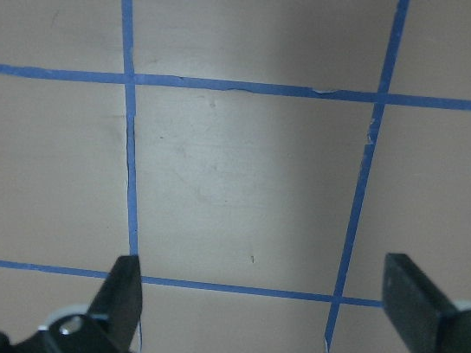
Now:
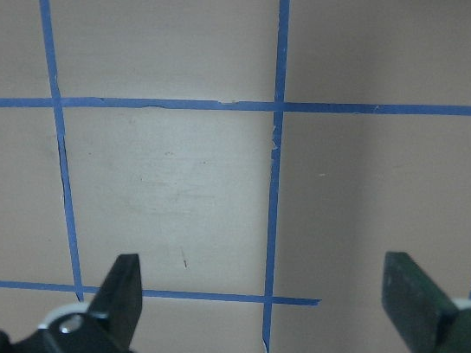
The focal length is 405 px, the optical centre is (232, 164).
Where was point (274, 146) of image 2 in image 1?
[369, 141]
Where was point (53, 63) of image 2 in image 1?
[129, 34]
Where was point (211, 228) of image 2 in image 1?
[286, 224]
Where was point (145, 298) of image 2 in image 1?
[204, 291]
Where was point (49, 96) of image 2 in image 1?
[122, 71]
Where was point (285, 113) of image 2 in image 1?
[387, 106]
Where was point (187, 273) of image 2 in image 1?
[254, 269]
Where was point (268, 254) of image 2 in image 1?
[344, 254]
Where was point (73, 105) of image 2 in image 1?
[147, 82]
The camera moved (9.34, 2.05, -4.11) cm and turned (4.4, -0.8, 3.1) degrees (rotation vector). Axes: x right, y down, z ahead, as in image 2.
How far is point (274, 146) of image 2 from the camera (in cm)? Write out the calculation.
Same point in image 1: (369, 141)
Lens distortion: small
Without the rotation = (369, 141) rotated by (-4.4, 0.8, -3.1) degrees = (374, 165)
Parallax in x = 374 - 274 = 100 px
Pixels from centre = 374 - 232 = 142 px
Depth = (focal length * move right - pixels from centre * move ahead) / parallax = (405 * 9.34 - 142 * (-4.11)) / 100 = (3782.7 - (-583.62)) / 100 = 4366.32 / 100 = 43.7 cm
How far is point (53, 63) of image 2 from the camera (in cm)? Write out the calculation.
Same point in image 1: (129, 34)
Lens distortion: small
Without the rotation = (129, 34) rotated by (-4.4, 0.8, -3.1) degrees = (131, 73)
Parallax in x = 131 - 53 = 78 px
Pixels from centre = 131 - 232 = -101 px
Depth = (focal length * move right - pixels from centre * move ahead) / parallax = (405 * 9.34 - (-101) * (-4.11)) / 78 = (3782.7 - 415.11) / 78 = 3367.59 / 78 = 43.2 cm
